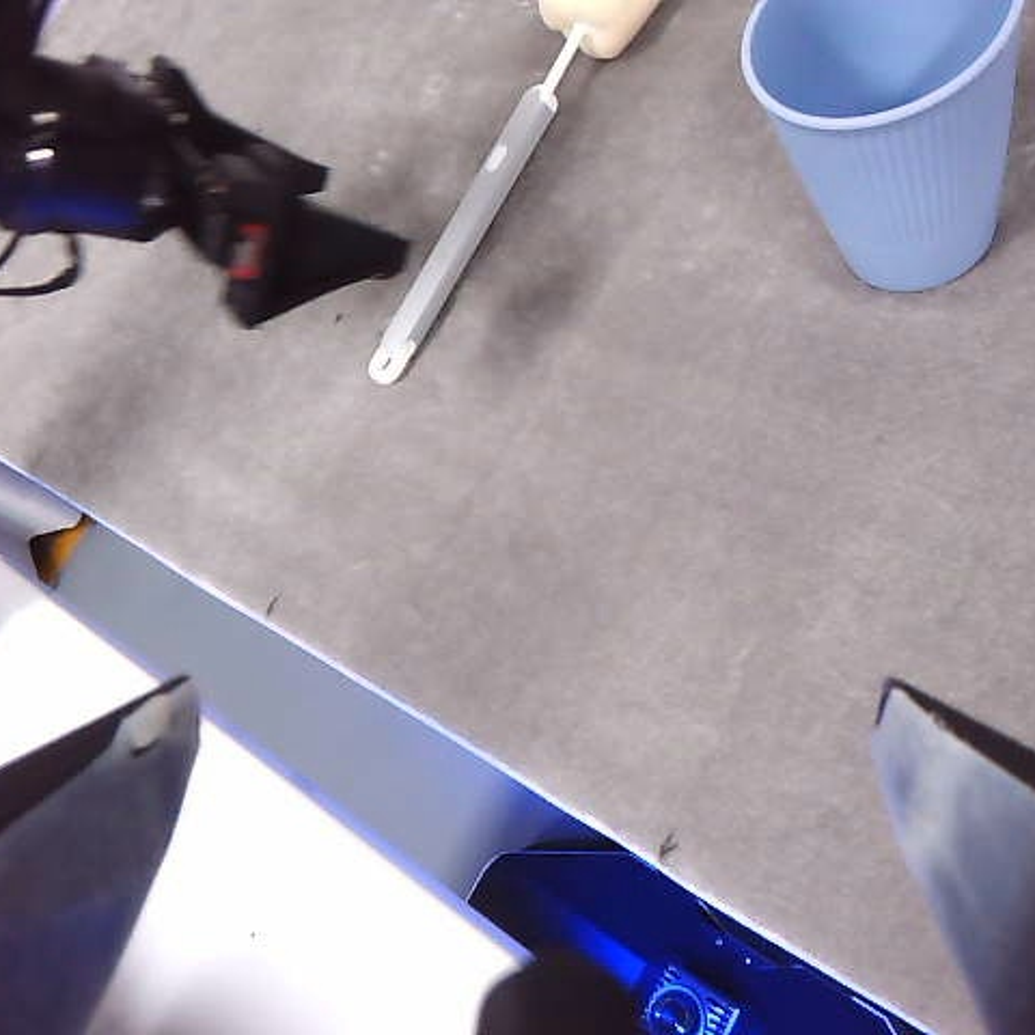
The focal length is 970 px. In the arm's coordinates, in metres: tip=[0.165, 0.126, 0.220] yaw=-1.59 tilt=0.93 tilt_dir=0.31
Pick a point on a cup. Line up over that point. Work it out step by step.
Cup: pixel (887, 128)
Spot straight below the gripper: (805, 896)
Error right in the picture ≈ 0.066 m
Error up in the picture ≈ 0.194 m
Picture right, in the arm's axes = (cos(yaw), sin(yaw)) = (cos(-1.59), sin(-1.59)) = (-0.019, -1.000)
Picture up, in the arm's axes = (-sin(yaw), cos(yaw)) = (1.000, -0.019)
Move = error right · picture right + error up · picture up = 0.066 · (-0.019, -1.000) + 0.194 · (1.000, -0.019) = (0.193, -0.070) m
Goal = tip + move = (0.165, 0.126) + (0.193, -0.070) = (0.358, 0.056) m
Distance to move = √(0.193² + (-0.070)²) = 0.205 m
Lined up already (within 0.02 m)? 0.205 ≥ 0.02, so no
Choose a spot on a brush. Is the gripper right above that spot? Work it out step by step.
Brush: pixel (473, 214)
Spot straight below the gripper: (805, 896)
Error right in the picture ≈ -0.118 m
Error up in the picture ≈ 0.317 m
Picture right, in the arm's axes = (cos(yaw), sin(yaw)) = (cos(-1.59), sin(-1.59)) = (-0.019, -1.000)
Picture up, in the arm's axes = (-sin(yaw), cos(yaw)) = (1.000, -0.019)
Move = error right · picture right + error up · picture up = -0.118 · (-0.019, -1.000) + 0.317 · (1.000, -0.019) = (0.319, 0.112) m
Goal = tip + move = (0.165, 0.126) + (0.319, 0.112) = (0.484, 0.238) m
Distance to move = √(0.319² + 0.112²) = 0.338 m
Lined up (within 0.02 m)? 0.338 ≥ 0.02, so no
